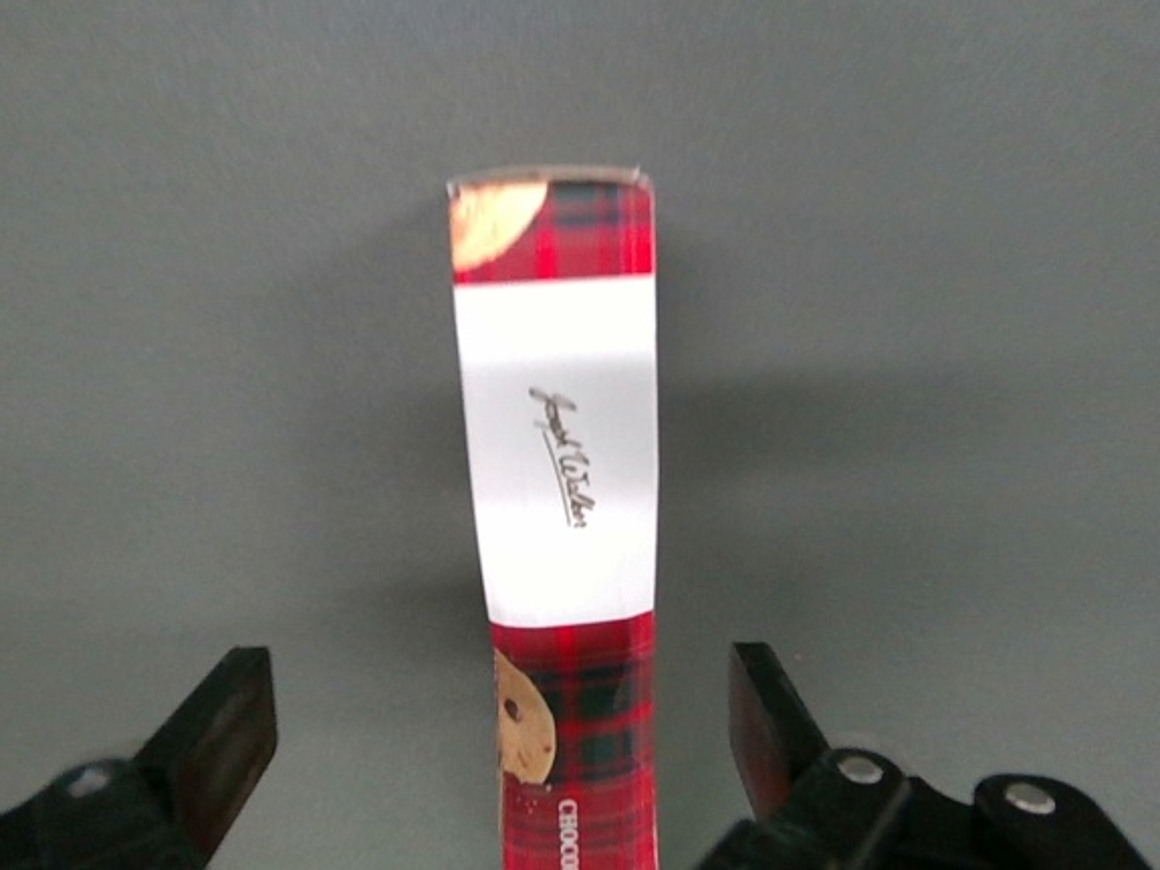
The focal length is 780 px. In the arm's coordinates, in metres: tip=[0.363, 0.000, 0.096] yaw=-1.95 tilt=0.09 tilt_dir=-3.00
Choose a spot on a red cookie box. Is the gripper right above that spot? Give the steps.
Red cookie box: at (557, 447)
Where the gripper would land: (495, 620)
Error right in the picture ≈ 0.014 m
Error up in the picture ≈ 0.040 m
Picture right, in the arm's axes = (cos(yaw), sin(yaw)) = (cos(-1.95), sin(-1.95)) = (-0.370, -0.929)
Picture up, in the arm's axes = (-sin(yaw), cos(yaw)) = (0.929, -0.370)
Move = error right * picture right + error up * picture up = 0.014 * (-0.370, -0.929) + 0.040 * (0.929, -0.370) = (0.032, -0.028) m
Target = tip + move = (0.363, 0.000) + (0.032, -0.028) = (0.395, -0.028) m
Distance to move = sqrt(0.032^2 + (-0.028)^2) = 0.043 m
Lined up (within 0.02 m)? 0.043 >= 0.02, so no
